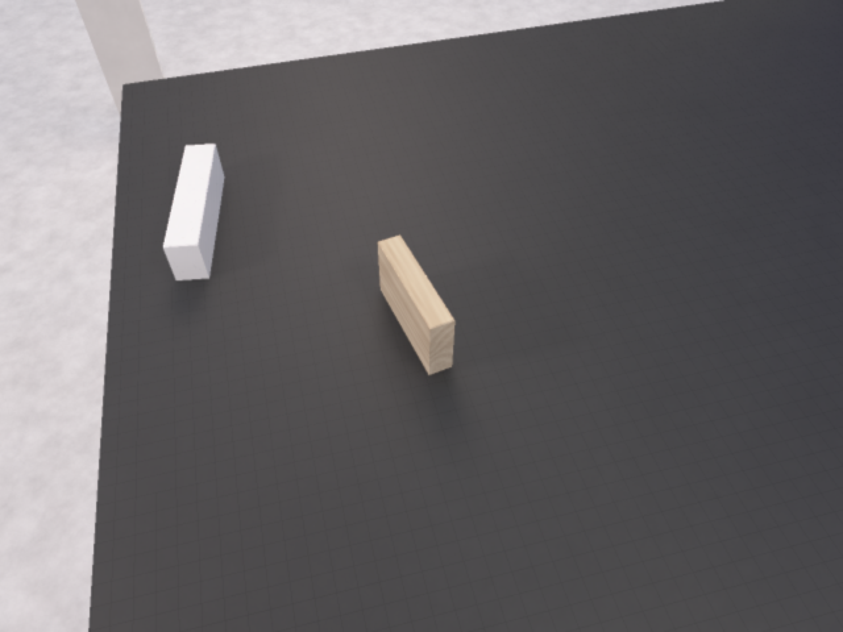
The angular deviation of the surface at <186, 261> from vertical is 0°.
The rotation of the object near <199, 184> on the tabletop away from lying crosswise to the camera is 84°.
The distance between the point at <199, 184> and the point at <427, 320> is 10 inches.
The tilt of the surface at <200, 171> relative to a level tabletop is 0°.
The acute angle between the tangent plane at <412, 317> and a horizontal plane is 90°.
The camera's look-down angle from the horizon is 49°.
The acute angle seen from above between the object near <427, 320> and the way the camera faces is 25°.
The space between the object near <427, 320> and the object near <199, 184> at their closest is 5 inches.
